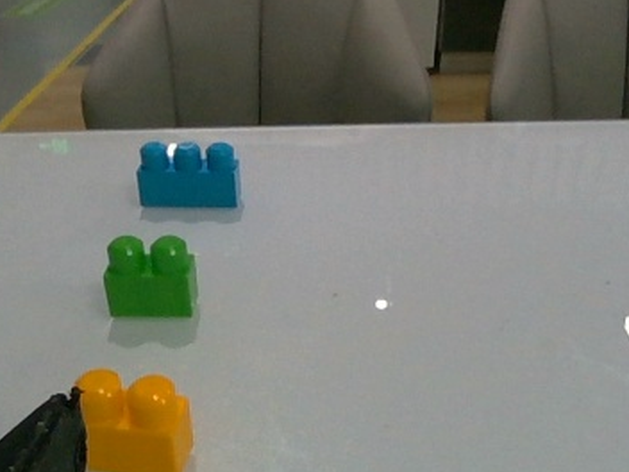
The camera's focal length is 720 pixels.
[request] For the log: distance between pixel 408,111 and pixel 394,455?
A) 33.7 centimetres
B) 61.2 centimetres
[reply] B
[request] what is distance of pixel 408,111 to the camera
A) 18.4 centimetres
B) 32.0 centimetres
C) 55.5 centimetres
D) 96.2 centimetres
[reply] D
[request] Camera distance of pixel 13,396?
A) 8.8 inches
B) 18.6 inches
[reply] B
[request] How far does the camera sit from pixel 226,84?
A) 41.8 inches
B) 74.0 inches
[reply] A
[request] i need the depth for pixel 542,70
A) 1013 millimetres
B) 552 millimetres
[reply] A
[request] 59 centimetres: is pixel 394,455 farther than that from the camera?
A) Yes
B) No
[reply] B
